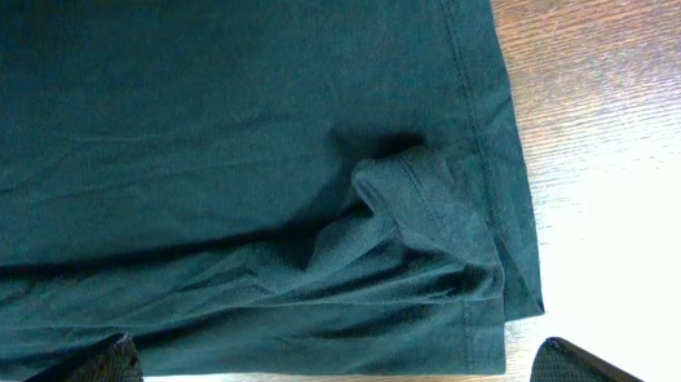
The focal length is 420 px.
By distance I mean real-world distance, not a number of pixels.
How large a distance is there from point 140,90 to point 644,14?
292 mm

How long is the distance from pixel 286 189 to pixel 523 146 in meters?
0.15

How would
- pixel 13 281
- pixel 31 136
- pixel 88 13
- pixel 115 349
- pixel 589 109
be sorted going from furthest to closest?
pixel 13 281 > pixel 31 136 > pixel 88 13 > pixel 589 109 > pixel 115 349

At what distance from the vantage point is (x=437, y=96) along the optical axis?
0.792ft

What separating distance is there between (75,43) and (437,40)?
0.23 m

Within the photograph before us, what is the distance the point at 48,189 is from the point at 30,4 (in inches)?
5.03

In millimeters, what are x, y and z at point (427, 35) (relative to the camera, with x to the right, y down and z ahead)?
(48, -86, 234)

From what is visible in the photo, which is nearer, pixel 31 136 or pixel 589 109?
pixel 589 109

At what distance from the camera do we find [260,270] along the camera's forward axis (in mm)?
278

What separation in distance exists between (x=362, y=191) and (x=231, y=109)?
10.1 centimetres

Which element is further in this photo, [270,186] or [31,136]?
[31,136]

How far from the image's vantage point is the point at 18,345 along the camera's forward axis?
362 mm

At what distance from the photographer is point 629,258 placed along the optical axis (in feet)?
0.81

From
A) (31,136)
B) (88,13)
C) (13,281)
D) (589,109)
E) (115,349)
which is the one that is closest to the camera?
(115,349)

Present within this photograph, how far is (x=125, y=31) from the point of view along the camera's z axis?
0.872ft

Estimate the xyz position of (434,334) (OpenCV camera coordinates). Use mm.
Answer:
(63, 97, 279)

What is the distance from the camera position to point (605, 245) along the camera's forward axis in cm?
24.8

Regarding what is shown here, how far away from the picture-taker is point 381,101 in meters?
0.25

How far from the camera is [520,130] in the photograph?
0.783 ft

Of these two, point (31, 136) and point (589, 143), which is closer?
point (589, 143)

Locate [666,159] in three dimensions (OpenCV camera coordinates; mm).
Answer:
(178, -17, 229)

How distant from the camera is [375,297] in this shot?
0.887ft

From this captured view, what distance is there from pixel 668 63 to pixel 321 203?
203mm
